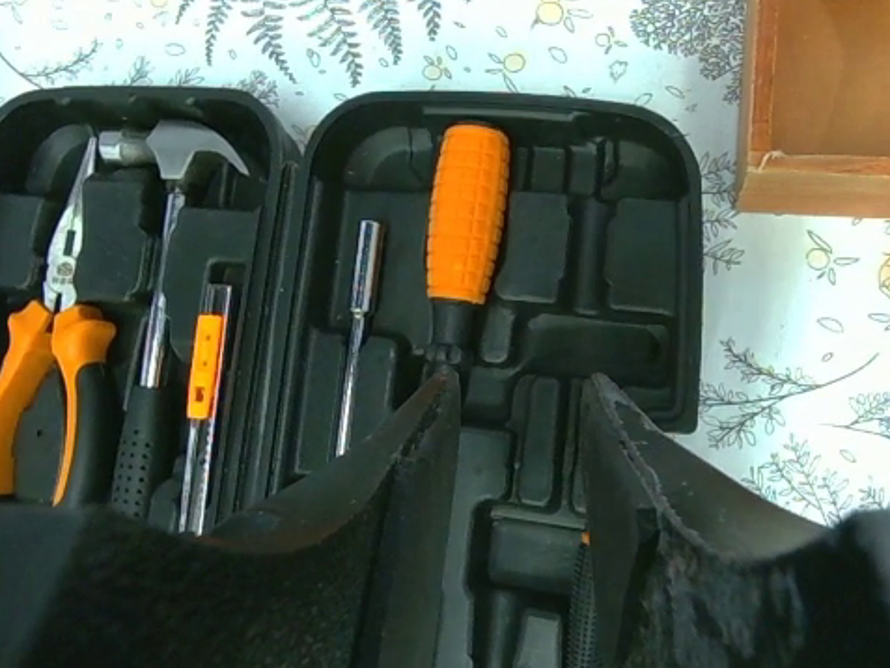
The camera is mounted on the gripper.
Is the measured width of the thick orange handle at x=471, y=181 below 2.1 inches? Write 1 for yes and 0 for no.
1
The spot occupied by the thick orange handle at x=471, y=181 is where the thin screwdriver at x=368, y=260 needs to end up; what move in the camera's left/right, up/down and forward/back directions gets it there?
right: 1.5 inches, up: 1.0 inches and back: 0.4 inches
